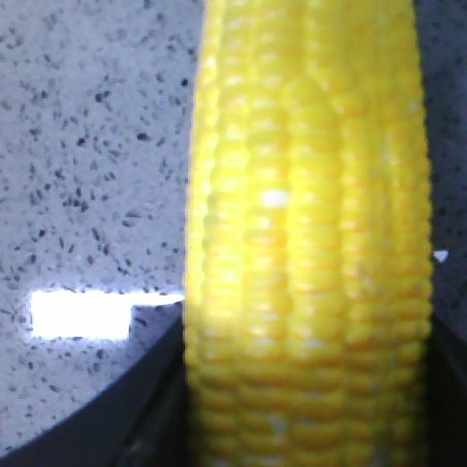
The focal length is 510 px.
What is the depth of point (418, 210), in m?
0.087
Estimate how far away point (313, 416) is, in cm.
7.6
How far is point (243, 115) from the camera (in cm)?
8.2
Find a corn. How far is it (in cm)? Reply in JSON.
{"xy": [308, 278], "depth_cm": 7.7}
